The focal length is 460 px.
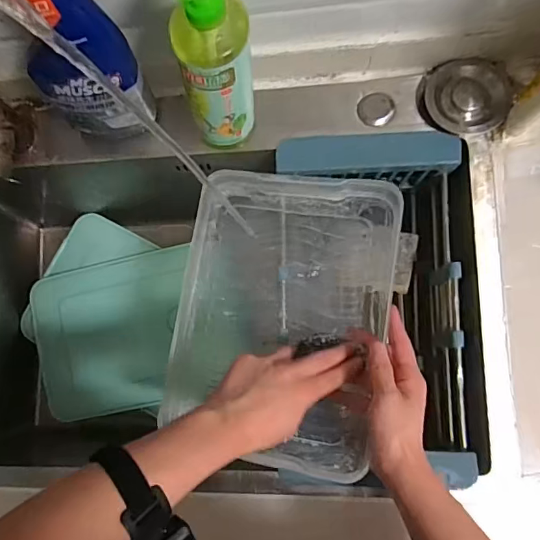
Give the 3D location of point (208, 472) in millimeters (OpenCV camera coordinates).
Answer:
(-52, 167, 363)

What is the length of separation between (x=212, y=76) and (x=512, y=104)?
0.327 m

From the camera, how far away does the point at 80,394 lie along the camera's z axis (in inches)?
24.95

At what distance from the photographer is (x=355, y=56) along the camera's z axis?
53.0 centimetres

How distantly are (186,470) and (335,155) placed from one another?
1.274 feet

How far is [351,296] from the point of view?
1.896ft

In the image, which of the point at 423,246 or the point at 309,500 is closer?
the point at 309,500

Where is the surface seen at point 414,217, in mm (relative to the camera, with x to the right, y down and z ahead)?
(172, -62, 608)

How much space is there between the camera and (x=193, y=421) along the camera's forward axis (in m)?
0.373

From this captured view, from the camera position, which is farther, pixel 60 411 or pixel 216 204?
pixel 60 411

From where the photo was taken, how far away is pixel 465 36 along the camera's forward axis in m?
0.513

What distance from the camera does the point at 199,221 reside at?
521mm

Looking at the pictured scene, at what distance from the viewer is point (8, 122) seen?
19.00 inches

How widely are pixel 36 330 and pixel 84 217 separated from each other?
18.7 cm

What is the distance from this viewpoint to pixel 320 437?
473 millimetres

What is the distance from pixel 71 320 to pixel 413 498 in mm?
506

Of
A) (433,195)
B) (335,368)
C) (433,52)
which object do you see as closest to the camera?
(335,368)

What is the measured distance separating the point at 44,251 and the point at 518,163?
66.9 cm

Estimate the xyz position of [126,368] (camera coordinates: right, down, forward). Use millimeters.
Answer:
(-216, 147, 654)

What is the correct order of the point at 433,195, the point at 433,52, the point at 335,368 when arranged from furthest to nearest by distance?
the point at 433,195 → the point at 433,52 → the point at 335,368

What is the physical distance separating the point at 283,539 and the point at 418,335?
0.287m

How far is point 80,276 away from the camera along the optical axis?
0.665 m

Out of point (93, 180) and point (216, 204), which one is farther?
point (93, 180)
